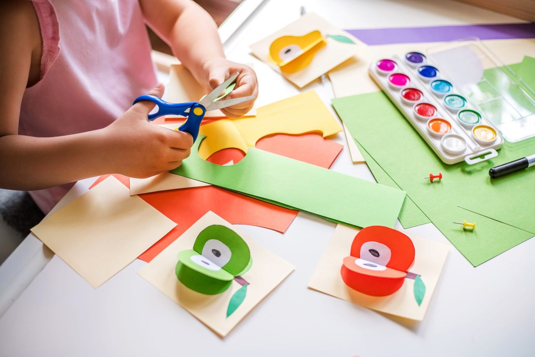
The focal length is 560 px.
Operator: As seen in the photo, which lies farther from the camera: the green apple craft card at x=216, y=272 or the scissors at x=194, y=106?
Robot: scissors
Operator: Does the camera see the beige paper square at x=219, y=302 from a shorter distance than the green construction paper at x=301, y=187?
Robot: yes
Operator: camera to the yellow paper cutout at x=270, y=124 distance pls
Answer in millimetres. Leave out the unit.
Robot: 599
